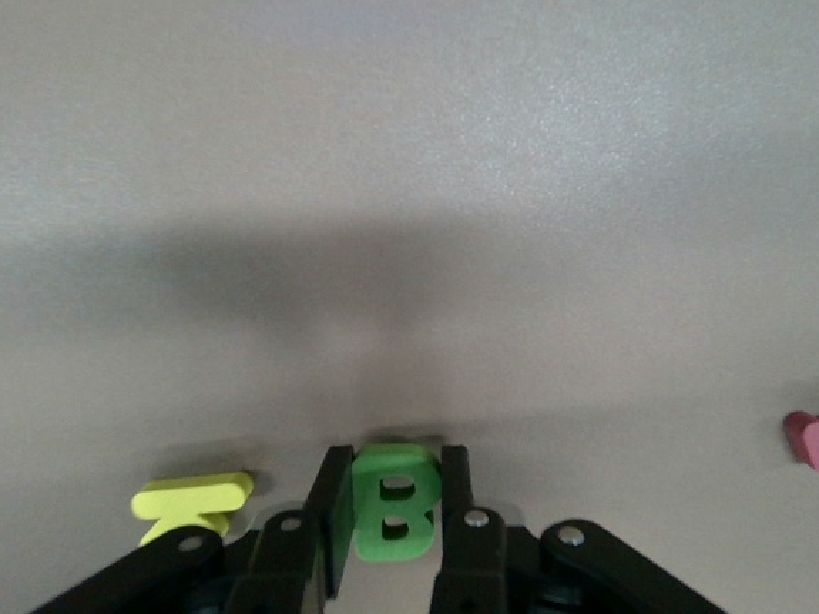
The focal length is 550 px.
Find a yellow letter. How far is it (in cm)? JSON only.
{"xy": [190, 499], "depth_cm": 16.2}
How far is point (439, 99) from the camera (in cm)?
15.3
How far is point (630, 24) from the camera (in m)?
0.151
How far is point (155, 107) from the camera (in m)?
0.152
